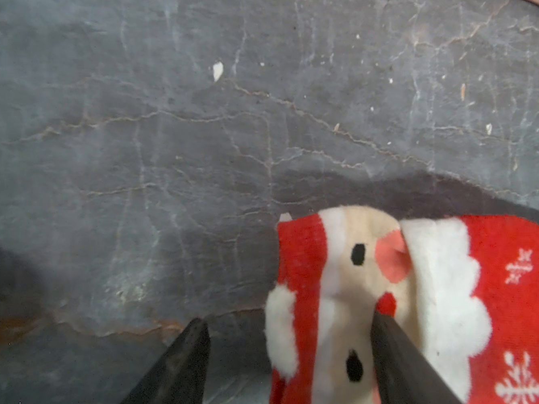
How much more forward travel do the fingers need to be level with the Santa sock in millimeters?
11
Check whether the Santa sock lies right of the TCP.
yes
